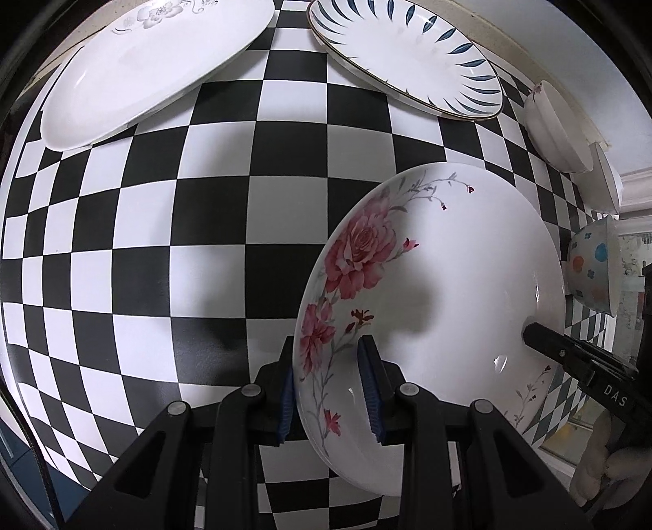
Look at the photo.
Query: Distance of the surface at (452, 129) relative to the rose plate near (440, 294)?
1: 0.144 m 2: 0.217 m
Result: 1: 0.144 m
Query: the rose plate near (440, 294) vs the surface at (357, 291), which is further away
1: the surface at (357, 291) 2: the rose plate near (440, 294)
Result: 2: the rose plate near (440, 294)
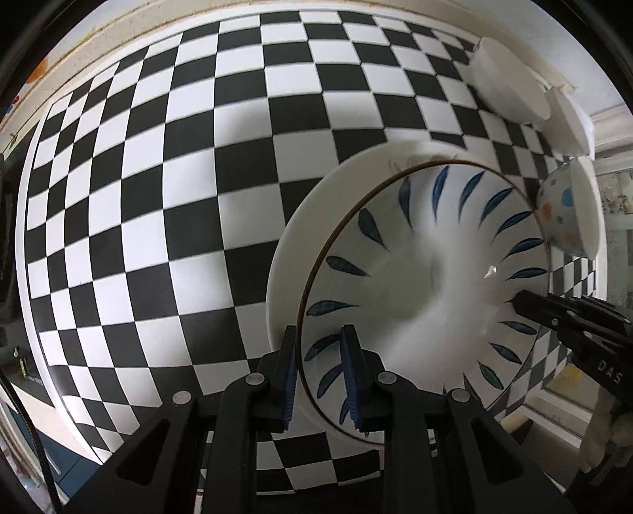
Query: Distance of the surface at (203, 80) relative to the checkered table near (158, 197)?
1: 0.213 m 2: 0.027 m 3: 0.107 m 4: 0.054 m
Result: 3: 0.107 m
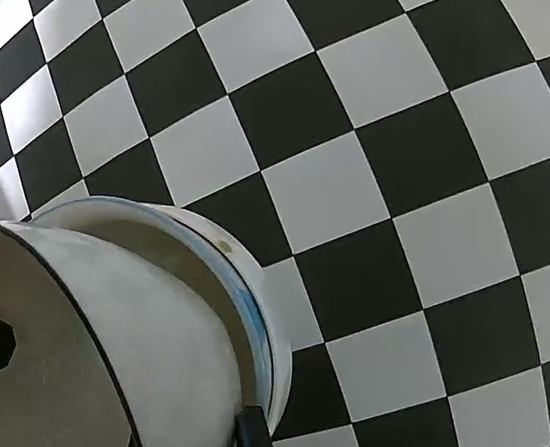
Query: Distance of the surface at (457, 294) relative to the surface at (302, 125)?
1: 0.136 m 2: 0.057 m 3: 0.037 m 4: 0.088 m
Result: 4: 0.088 m
